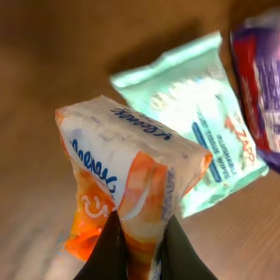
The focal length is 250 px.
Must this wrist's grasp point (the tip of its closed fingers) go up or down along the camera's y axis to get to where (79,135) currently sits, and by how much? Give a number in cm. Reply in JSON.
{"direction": "up", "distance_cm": 3.6}

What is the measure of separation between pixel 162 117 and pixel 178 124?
0.54 inches

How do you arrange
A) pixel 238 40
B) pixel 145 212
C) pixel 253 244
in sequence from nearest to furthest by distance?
pixel 145 212 → pixel 238 40 → pixel 253 244

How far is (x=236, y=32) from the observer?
8.35 inches

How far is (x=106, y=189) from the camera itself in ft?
0.26

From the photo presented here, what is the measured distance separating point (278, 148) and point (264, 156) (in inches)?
0.93

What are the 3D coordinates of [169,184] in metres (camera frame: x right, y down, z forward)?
(0.008, 0.012, 0.066)

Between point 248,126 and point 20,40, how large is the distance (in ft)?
0.66

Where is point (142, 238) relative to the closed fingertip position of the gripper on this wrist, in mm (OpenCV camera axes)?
(2, -7, -25)

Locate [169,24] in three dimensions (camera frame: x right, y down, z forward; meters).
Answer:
(0.024, -0.095, 0.206)

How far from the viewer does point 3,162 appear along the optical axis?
0.18 m

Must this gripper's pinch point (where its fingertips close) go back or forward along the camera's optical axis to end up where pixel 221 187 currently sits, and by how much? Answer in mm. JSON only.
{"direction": "forward", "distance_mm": 110}

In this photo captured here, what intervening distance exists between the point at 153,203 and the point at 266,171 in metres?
0.18

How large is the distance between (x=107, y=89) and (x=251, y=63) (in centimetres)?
11.4

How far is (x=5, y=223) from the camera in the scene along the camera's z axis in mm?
191

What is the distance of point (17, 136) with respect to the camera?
185mm

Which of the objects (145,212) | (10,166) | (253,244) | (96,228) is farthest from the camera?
(253,244)

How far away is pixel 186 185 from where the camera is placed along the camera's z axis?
0.07 metres

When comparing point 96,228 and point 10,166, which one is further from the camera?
point 10,166

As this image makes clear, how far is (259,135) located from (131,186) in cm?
18.5

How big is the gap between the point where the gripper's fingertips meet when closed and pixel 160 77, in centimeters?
12.8

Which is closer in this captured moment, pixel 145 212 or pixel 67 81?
pixel 145 212

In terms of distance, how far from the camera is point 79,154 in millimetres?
85

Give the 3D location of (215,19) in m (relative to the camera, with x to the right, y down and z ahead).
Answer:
(0.065, -0.103, 0.217)

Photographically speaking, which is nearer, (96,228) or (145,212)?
(145,212)

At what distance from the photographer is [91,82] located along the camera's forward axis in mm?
195

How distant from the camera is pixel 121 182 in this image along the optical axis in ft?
0.23
